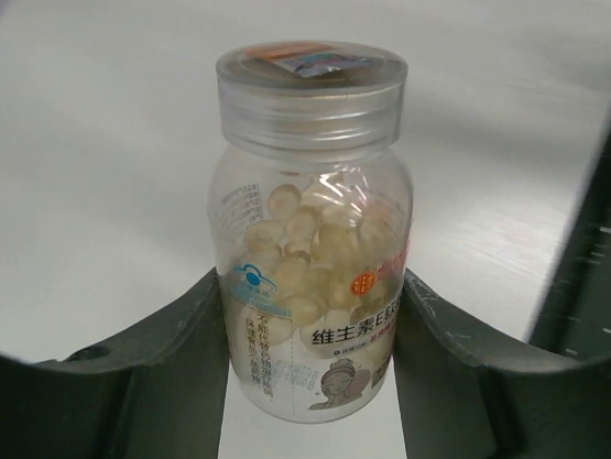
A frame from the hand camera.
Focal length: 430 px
Question: the camera and the surface at (413,435) less than 3in apart? True or false?
Answer: false

Question: the camera and the surface at (219,351) less than 3.2in apart? True or false?
Answer: false

Question: the camera and the surface at (554,188) less than 7in apart? True or false?
Answer: false

Question: the camera and the surface at (346,233) less than 7in apart? True or false?
Answer: true

